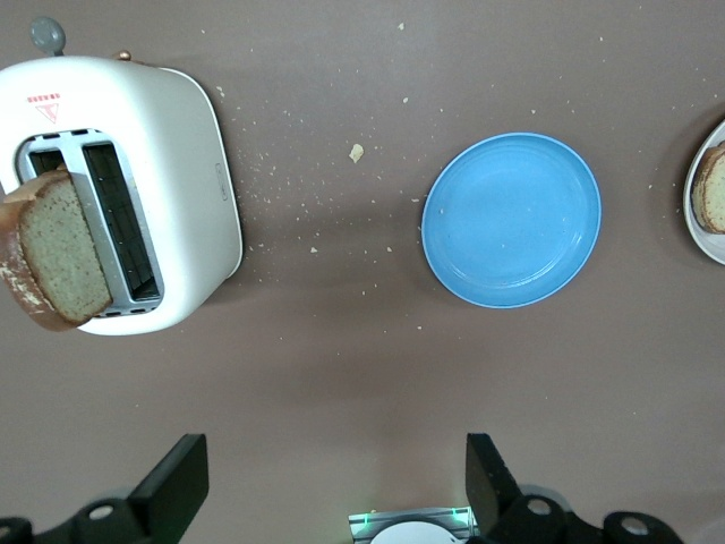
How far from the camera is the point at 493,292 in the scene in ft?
1.72

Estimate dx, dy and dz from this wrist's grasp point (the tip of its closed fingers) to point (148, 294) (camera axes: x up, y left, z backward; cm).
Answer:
(4.7, 18.0, -21.8)

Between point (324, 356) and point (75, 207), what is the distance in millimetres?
327

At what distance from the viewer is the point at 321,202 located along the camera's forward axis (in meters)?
0.50

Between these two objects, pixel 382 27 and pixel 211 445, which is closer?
pixel 382 27

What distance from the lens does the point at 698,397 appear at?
589 mm

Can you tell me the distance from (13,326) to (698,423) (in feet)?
3.03

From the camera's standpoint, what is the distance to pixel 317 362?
571 mm

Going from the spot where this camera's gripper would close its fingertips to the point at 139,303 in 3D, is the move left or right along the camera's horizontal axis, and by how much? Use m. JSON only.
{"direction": "left", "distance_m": 0.184}

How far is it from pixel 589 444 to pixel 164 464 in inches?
25.31

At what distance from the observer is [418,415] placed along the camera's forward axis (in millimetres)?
600

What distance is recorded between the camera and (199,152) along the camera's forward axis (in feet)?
1.32

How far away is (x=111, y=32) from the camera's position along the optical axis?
440 mm

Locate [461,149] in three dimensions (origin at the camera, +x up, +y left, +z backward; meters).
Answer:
(0.140, -0.104, -0.479)

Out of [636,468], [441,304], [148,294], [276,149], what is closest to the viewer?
[148,294]

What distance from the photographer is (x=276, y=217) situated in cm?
50.5

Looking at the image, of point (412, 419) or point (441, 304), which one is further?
point (412, 419)

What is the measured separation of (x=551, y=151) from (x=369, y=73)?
0.683 ft

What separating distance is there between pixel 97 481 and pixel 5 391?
0.594ft

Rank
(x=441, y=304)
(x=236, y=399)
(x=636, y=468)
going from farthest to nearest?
(x=636, y=468) → (x=236, y=399) → (x=441, y=304)

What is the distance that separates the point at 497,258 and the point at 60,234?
0.43 meters

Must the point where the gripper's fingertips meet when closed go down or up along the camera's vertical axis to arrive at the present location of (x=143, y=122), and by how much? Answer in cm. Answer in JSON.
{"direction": "up", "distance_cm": 17.8}

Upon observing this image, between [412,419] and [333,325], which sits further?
[412,419]

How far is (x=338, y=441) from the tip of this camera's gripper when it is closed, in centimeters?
48.3

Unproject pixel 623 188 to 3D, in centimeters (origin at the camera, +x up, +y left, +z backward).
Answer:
(10.0, -29.1, -49.3)

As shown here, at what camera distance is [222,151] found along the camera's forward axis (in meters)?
0.46

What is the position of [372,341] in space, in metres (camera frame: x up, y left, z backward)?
(-0.082, -0.007, -0.560)
